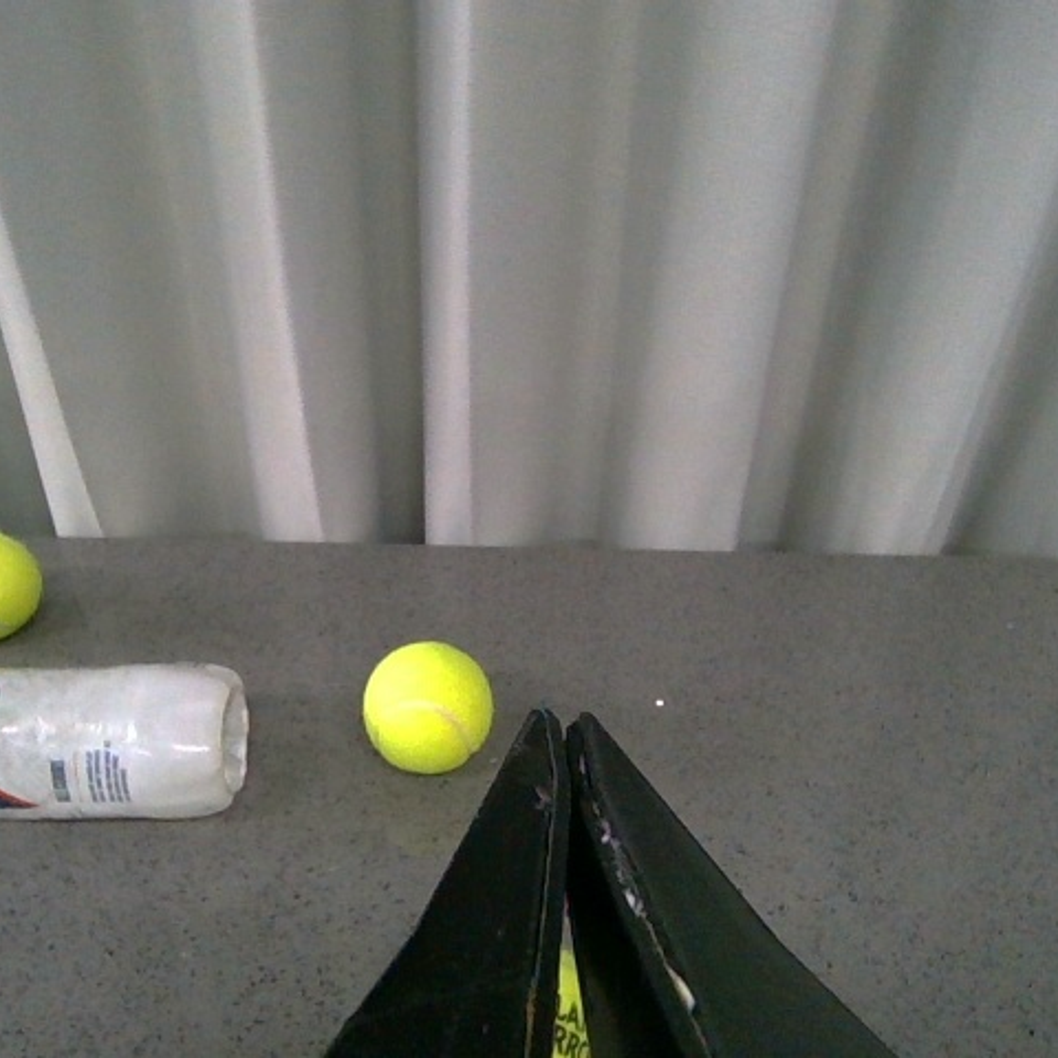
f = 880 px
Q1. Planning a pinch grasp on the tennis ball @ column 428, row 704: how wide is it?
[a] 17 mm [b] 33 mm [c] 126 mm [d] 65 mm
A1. [d]

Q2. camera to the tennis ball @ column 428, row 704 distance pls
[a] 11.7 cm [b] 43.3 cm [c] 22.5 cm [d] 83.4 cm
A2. [b]

